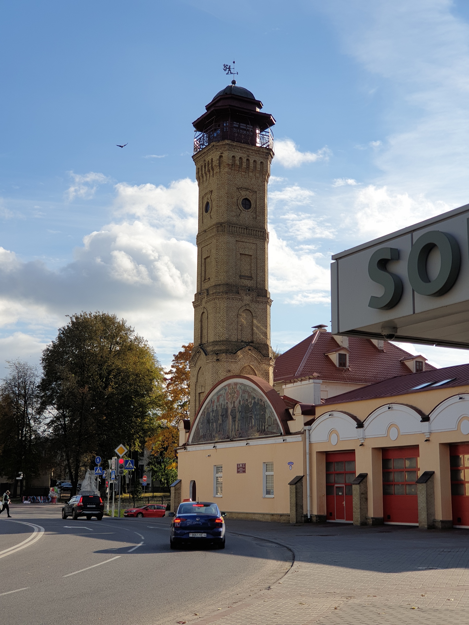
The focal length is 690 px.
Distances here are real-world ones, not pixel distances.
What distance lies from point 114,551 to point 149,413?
4509 centimetres

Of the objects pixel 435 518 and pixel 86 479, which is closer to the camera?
pixel 435 518

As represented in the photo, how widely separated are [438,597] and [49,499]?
211 feet

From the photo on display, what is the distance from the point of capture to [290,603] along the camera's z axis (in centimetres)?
987

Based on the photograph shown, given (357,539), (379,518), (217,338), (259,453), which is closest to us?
(357,539)

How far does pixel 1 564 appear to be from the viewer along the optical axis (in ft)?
49.5

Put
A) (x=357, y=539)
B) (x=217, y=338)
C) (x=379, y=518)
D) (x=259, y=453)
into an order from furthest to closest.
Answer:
(x=217, y=338)
(x=259, y=453)
(x=379, y=518)
(x=357, y=539)

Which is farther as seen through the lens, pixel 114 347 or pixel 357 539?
pixel 114 347

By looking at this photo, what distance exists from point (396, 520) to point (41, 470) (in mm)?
46182

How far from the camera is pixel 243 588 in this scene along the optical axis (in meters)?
11.4

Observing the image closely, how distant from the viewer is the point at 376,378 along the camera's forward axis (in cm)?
4444

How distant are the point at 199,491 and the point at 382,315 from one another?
33.0 metres

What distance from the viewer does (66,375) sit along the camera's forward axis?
5719 centimetres

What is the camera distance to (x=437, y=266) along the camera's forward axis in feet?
25.6

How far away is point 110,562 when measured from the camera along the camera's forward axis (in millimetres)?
15078

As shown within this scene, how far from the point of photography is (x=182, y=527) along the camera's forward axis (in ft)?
60.5

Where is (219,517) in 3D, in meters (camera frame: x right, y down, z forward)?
(-0.41, 5.57, 18.83)

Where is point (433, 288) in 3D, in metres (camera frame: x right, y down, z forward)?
(2.20, -0.27, 7.64)

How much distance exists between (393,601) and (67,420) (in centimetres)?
5227

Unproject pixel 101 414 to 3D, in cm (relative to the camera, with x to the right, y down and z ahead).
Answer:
(-1124, 862, 5844)

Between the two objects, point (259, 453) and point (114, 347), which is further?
point (114, 347)

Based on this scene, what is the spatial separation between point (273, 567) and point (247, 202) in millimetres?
35844

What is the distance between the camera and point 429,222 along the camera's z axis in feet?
26.2
